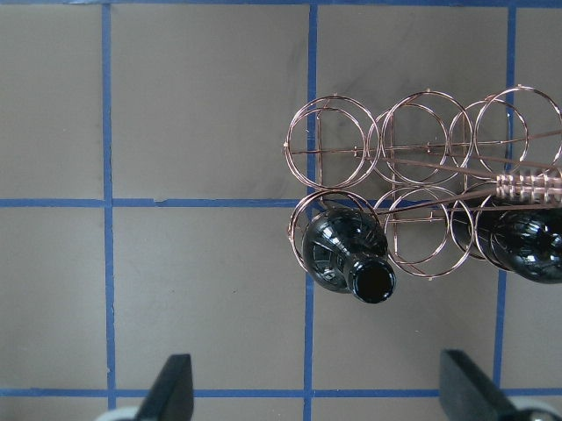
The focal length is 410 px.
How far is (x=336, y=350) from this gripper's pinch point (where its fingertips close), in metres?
0.368

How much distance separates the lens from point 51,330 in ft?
1.632

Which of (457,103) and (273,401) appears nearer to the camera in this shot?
(457,103)

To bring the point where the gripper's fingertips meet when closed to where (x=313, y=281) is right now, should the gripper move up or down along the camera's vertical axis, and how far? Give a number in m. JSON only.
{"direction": "down", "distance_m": 0.030}

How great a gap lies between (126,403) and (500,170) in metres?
0.544

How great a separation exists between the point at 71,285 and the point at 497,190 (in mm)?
484

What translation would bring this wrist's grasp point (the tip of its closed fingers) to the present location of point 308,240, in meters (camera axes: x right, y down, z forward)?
(0.008, -0.033, 0.177)

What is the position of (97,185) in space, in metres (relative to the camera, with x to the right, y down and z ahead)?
(-0.226, -0.027, 0.486)

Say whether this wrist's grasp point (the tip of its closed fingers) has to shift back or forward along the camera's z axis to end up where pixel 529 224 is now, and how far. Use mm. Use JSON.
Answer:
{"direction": "forward", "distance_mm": 176}

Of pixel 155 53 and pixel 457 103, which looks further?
pixel 155 53

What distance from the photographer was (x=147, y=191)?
487 mm

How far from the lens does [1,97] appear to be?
47.7 centimetres

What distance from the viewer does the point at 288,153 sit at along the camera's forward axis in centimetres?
47.2

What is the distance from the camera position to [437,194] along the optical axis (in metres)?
0.492

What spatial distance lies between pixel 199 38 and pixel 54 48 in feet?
0.560

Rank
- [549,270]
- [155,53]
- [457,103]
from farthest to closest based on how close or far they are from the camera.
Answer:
[155,53] > [457,103] > [549,270]

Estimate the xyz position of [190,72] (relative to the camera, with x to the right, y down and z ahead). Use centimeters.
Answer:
(-11.3, -16.0, 47.8)

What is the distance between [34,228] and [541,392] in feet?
2.175

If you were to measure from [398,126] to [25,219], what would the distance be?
46.2 cm

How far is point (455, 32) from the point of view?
1.571ft

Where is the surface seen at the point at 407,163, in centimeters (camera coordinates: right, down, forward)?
(14.3, -5.3, 48.0)

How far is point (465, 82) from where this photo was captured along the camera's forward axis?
1.586 feet

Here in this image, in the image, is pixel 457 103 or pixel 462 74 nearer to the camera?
pixel 457 103

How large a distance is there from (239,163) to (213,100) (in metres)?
0.080

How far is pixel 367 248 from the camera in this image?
1.000 feet

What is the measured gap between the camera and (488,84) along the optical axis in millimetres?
484

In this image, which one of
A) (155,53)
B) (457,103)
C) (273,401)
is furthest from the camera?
(273,401)
